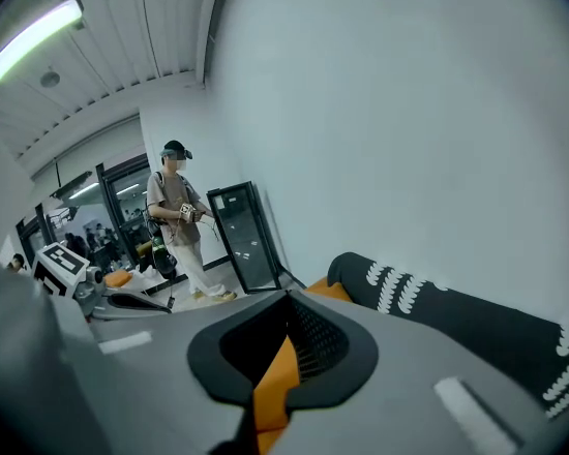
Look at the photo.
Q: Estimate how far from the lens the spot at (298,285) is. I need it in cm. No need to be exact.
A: about 146 centimetres
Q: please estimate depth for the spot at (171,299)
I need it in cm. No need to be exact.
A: about 174 centimetres
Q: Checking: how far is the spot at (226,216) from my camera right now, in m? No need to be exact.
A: about 1.29 metres
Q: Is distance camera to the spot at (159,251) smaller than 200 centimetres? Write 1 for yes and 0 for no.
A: 1
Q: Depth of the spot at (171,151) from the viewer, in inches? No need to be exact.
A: about 43 inches
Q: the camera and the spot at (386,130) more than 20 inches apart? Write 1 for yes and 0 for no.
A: 0
